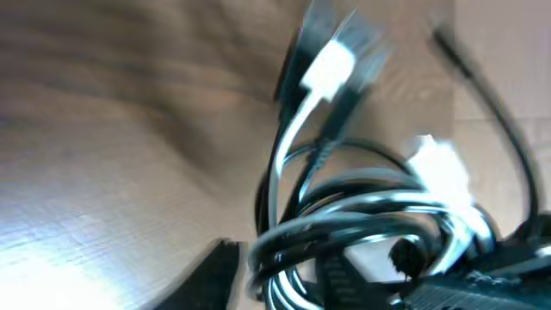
**Determine whether the surface at (39, 133) or the surface at (244, 170) is closer to the camera.**
the surface at (39, 133)

**In this image, which is closer: the surface at (473, 182) or the surface at (243, 278)?**
the surface at (243, 278)

**For my depth test, please say which of the surface at (157, 176) and the surface at (433, 57) is the farther object.**
the surface at (433, 57)

**Estimate depth: the surface at (140, 249). Measure in centimeters. Roughly is fine. Don't use digits.**
seventeen centimetres

**Tell me how far it is between the surface at (433, 57) and the surface at (473, 182). Measure in centimeters. Roughly is fine. Don't use digits.**
thirty-six centimetres

